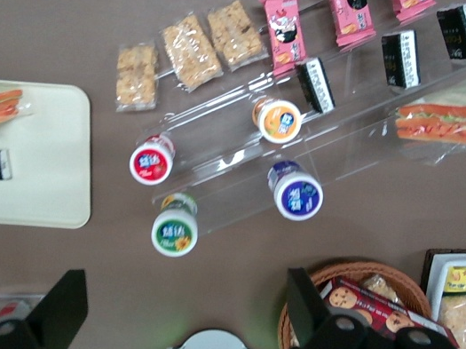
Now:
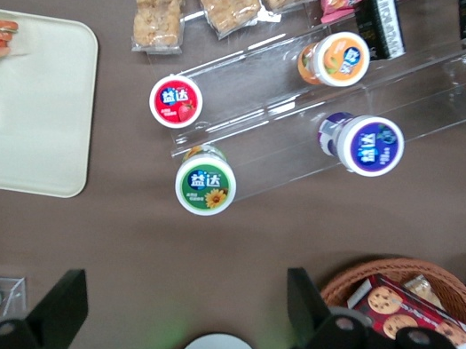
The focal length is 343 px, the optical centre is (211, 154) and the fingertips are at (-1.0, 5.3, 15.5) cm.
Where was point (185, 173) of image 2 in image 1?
[158, 226]
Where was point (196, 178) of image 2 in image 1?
[166, 230]
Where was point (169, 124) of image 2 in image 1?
[146, 182]
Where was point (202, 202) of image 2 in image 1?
[173, 247]
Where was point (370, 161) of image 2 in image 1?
[297, 209]
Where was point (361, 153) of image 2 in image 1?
[290, 204]
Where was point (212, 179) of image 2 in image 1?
[178, 230]
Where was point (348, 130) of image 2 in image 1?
[280, 186]
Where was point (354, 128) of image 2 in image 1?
[284, 185]
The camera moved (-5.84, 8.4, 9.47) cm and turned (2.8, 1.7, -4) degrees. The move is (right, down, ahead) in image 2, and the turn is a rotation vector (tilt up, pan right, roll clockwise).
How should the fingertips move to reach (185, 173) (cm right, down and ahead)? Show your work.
Match in image 1: (158, 226)
Lens distortion: small
Without the rotation = (158, 226) rotated by (-2.8, -1.7, 4) degrees = (141, 240)
Parallax in y = 240 - 173 = 67 px
Pixels from centre = 240 - 154 = 86 px
Depth = (focal length * move down - pixels from centre * move ahead) / parallax = (343 * 8.4 - 86 * 9.47) / 67 = (2881.2 - 814.42) / 67 = 2066.78 / 67 = 30.8 cm
Right of the camera = (x - centre x) * depth / focal length = (185 - 211) * 30.8 / 343 = -2.3 cm
Down from the camera = (y - centre y) * depth / focal length = (173 - 154) * 30.8 / 343 = 1.7 cm
Offset = (right, down, depth) - fingertips = (-2.3, 1.7, 30.8) - (-1.0, 5.3, 15.5) = (-1.3, -3.6, 15.3) cm
Is that point where the fingertips would close? no
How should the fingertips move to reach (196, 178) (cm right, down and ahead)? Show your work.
Match in image 1: (166, 230)
Lens distortion: small
Without the rotation = (166, 230) rotated by (-2.8, -1.7, 4) degrees = (149, 244)
Parallax in y = 244 - 178 = 66 px
Pixels from centre = 244 - 154 = 90 px
Depth = (focal length * move down - pixels from centre * move ahead) / parallax = (343 * 8.4 - 90 * 9.47) / 66 = (2881.2 - 852.3) / 66 = 2028.9 / 66 = 30.7 cm
Right of the camera = (x - centre x) * depth / focal length = (196 - 211) * 30.7 / 343 = -1.3 cm
Down from the camera = (y - centre y) * depth / focal length = (178 - 154) * 30.7 / 343 = 2.1 cm
Offset = (right, down, depth) - fingertips = (-1.3, 2.1, 30.7) - (-1.0, 5.3, 15.5) = (-0.3, -3.2, 15.2) cm
Is that point where the fingertips would close? no
